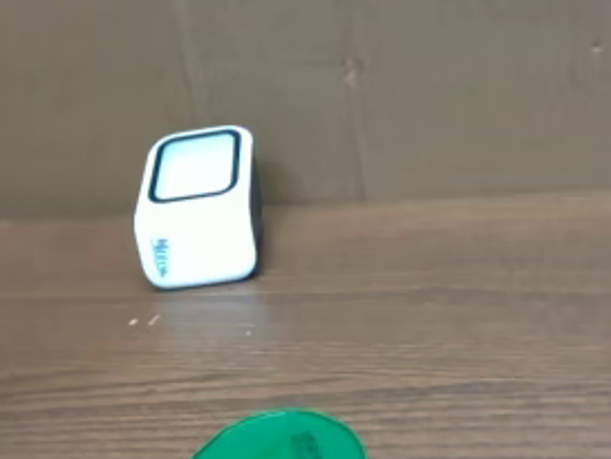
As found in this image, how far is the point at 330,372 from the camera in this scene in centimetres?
43.0

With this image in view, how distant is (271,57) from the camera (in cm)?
62.2

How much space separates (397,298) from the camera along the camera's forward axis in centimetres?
49.1

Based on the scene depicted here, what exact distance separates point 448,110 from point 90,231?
1.165ft

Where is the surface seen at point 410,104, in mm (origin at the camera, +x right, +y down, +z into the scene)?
(87, -104, 605)

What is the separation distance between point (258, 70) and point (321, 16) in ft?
0.243

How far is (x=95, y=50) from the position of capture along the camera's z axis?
670mm

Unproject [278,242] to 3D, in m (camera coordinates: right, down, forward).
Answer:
(-0.022, 0.011, 0.604)

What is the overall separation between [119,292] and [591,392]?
356 mm

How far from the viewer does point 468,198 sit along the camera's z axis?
0.619 m

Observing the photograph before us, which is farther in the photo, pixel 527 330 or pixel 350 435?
pixel 527 330

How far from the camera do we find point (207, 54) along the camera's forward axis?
0.639 m

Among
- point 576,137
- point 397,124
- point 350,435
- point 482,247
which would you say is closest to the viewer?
point 350,435

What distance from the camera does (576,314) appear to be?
44.0cm

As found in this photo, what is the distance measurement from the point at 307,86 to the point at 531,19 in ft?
0.615

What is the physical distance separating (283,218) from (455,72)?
192 millimetres

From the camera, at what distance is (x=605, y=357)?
40.0 cm

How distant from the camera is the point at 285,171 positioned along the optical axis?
0.668 meters

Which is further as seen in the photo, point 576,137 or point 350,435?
point 576,137

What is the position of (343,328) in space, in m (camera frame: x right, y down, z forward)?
(0.025, 0.064, 0.470)

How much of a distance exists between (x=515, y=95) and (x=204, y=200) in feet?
0.845

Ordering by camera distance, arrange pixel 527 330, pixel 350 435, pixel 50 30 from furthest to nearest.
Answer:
pixel 50 30
pixel 527 330
pixel 350 435
